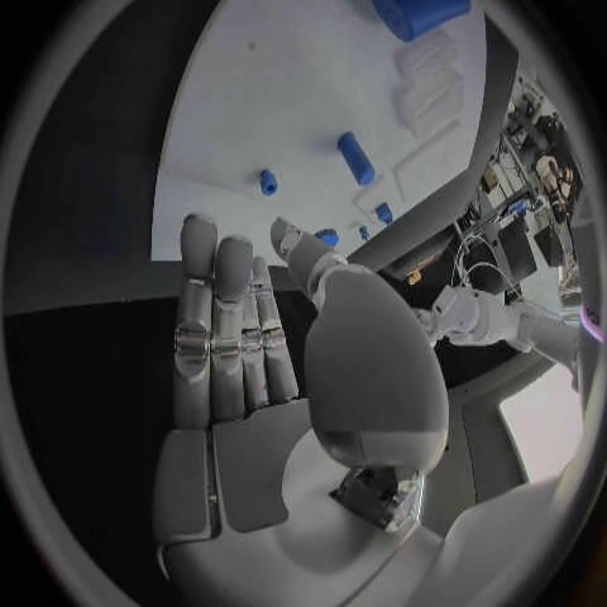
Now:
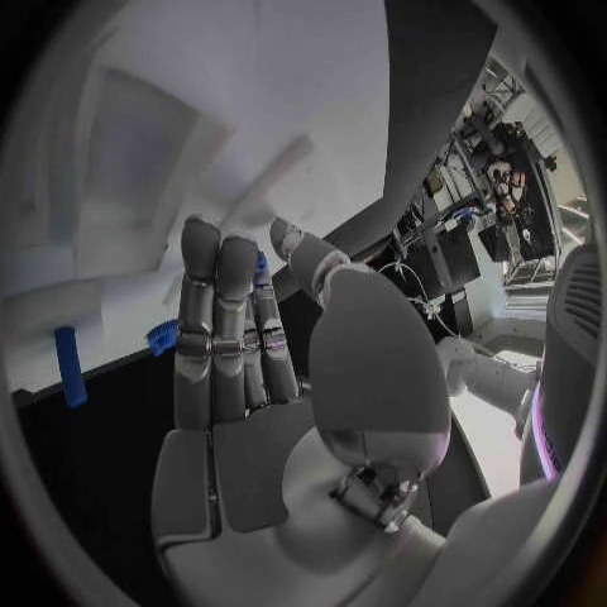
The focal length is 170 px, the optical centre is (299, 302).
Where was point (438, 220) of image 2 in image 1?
[495, 215]
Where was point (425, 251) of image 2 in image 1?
[486, 245]
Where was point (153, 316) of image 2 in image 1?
[338, 210]
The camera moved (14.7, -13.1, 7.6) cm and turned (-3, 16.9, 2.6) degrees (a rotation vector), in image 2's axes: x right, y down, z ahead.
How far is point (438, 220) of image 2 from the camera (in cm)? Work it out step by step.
In image 1: (495, 215)
Lens distortion: too large to triangulate
Depth ≈ 76.6 cm
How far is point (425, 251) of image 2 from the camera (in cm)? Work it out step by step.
In image 1: (486, 245)
Lens distortion: too large to triangulate
Depth ≈ 96.3 cm
